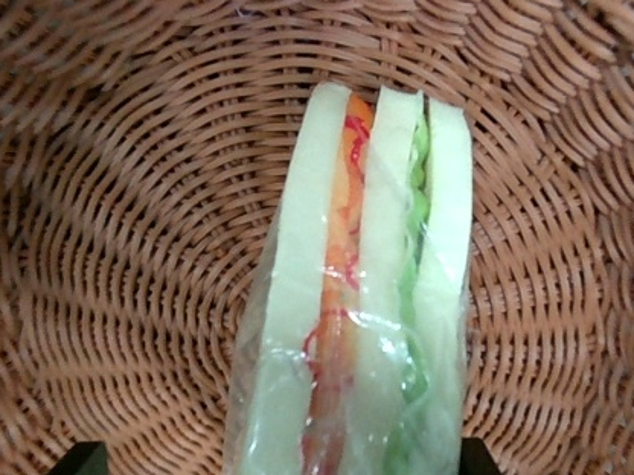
Query: distance from camera to the point at (621, 213)? No need to be exact.
Result: 18 cm
Query: Determine whether the point at (44, 251) is positioned at a distance of less than 9 cm from the camera. Return a boolean.
Result: false
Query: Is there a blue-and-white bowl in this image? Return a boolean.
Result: false
Query: Find a wrapped sandwich and give the pixel. Don't guess: give missing if it isn't shown.
Result: (357, 369)
